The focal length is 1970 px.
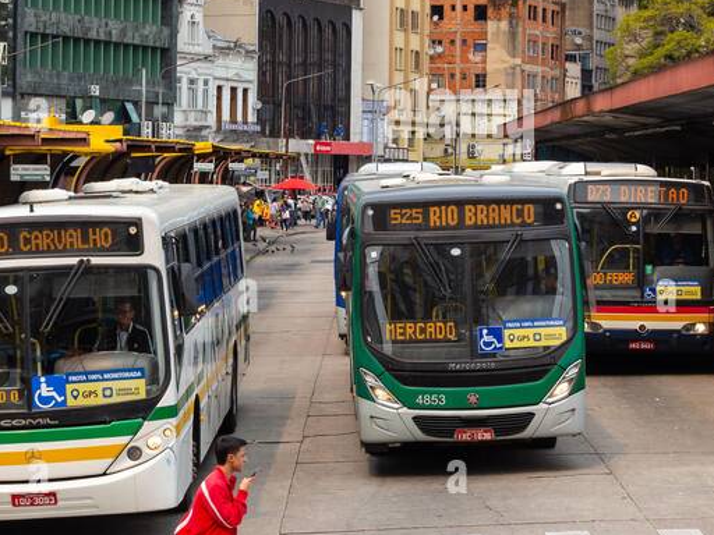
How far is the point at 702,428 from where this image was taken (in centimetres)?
2489

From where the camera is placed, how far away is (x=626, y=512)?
18888mm

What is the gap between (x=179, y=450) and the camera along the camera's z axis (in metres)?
18.0

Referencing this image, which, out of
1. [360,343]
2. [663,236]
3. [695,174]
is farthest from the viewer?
[695,174]

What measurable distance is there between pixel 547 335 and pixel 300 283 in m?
37.4

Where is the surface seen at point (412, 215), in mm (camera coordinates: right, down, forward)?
(599, -569, 21415)

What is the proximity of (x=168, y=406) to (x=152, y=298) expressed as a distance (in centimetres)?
96

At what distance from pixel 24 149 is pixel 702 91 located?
537 inches

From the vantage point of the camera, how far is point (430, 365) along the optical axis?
2093 cm

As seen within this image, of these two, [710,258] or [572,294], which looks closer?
[572,294]

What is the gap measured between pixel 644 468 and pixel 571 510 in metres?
2.70

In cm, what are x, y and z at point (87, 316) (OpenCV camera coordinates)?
(-237, 43, 1749)

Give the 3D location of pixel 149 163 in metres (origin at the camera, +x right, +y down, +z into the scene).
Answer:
(-4.24, -2.13, 40.59)

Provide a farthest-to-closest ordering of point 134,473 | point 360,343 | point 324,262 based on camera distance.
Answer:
point 324,262
point 360,343
point 134,473

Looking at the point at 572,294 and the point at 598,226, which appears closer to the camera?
the point at 572,294

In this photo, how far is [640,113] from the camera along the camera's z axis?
44.4m

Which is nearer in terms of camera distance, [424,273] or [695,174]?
[424,273]

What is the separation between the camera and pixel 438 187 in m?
21.9

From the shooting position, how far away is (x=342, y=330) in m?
36.2

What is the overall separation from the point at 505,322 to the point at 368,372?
5.09ft

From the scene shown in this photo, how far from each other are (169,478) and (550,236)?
19.0 ft

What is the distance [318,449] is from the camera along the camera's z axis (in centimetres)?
2378

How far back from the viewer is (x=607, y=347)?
30004mm
